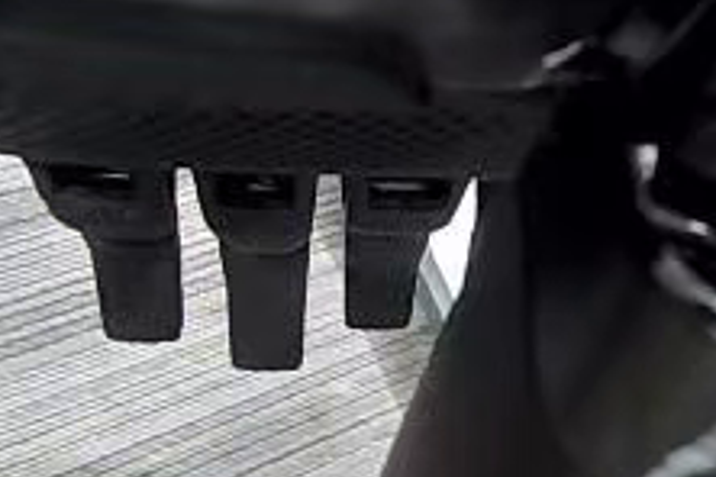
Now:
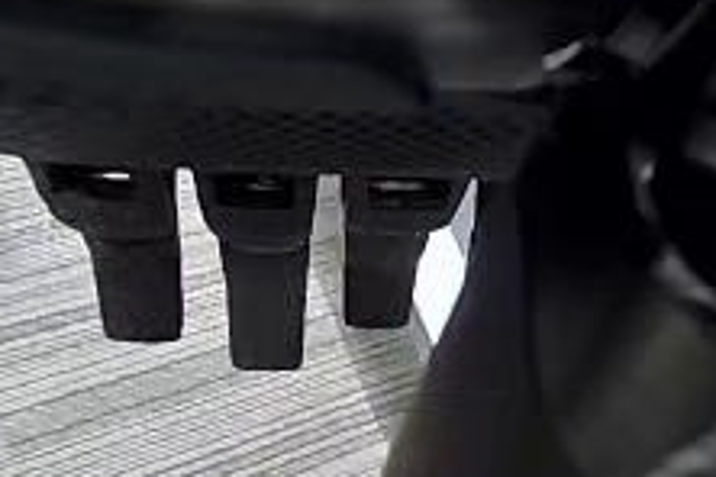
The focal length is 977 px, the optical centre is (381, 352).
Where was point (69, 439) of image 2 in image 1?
[3, 249]
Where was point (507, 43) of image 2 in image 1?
on the gripper
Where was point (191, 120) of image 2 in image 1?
on the gripper
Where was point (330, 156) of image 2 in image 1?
on the gripper
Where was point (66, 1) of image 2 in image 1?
on the gripper
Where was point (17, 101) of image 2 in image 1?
on the gripper
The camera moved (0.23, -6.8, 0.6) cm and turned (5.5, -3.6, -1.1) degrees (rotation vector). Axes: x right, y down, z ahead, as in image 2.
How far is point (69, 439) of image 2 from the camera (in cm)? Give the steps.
Match in image 1: (3, 249)
Lens distortion: small
Without the rotation = (3, 249) rotated by (-5.5, 3.6, 1.1) degrees = (75, 338)
Disparity in y = 338 - 439 = -101 px
Pixels from centre = 338 - 352 = -14 px
Depth = (focal length × move down - pixels from centre × move ahead) / disparity = (977 × (-6.8) - (-14) × 0.6) / (-101) = (-6643.6 - (-8.4)) / (-101) = -6635.2 / (-101) = 65.7 cm
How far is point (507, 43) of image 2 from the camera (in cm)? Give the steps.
Match in image 1: it moves with the camera, so can't triangulate
Depth by eye ≈ 6.2 cm
